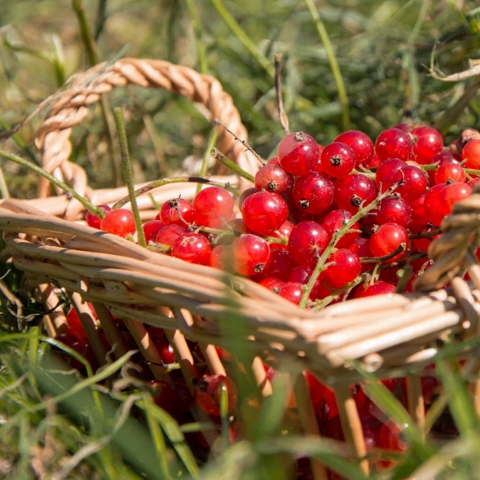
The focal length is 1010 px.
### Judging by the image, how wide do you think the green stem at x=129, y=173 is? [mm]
2 millimetres.

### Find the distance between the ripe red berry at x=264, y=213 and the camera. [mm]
222 millimetres.

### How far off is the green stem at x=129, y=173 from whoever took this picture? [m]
0.210 metres.

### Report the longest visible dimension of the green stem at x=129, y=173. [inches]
1.1 inches.

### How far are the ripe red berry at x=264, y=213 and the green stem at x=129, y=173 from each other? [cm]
3.1 centimetres.

